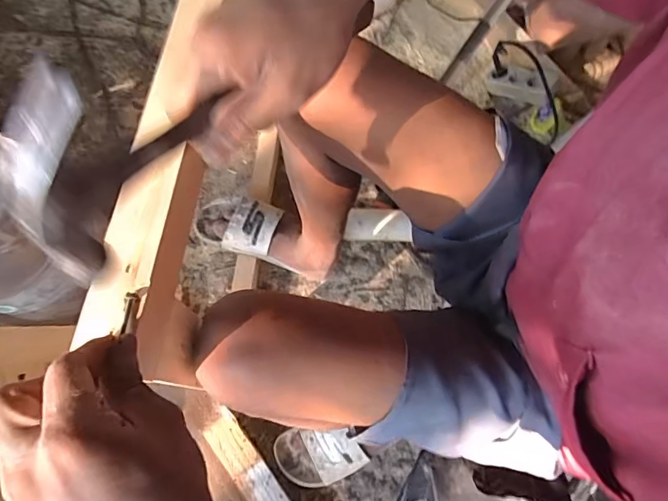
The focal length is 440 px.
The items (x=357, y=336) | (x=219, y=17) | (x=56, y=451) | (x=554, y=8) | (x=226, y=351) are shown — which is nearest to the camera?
(x=56, y=451)

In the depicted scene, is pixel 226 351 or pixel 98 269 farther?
pixel 226 351

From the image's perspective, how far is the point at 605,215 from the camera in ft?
0.92

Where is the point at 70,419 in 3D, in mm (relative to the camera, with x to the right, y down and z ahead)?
(-116, 74, 192)

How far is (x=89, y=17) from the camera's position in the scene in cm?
109.6

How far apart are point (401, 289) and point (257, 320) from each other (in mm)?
517

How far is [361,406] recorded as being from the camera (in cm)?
39.0

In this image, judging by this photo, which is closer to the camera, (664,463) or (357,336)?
(664,463)

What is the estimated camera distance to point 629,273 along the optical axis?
0.24m

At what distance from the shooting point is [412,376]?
395 mm

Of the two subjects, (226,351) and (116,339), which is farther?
(226,351)

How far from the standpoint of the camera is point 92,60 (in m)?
1.04

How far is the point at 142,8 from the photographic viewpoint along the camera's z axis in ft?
3.62

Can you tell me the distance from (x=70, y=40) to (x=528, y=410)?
123.5cm

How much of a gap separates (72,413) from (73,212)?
8.9 centimetres

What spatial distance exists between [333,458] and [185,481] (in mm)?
536

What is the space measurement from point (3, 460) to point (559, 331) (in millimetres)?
377

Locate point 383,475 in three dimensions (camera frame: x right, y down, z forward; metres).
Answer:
(0.084, 0.384, 0.745)

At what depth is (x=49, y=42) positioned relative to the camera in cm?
105.8

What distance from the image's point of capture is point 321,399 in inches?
14.94

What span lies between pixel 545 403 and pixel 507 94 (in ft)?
2.56

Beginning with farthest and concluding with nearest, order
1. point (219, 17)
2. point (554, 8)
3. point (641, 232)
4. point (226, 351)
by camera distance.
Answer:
point (554, 8) > point (226, 351) > point (641, 232) > point (219, 17)

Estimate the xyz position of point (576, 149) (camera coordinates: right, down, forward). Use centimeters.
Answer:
(17.4, -7.2, 31.2)
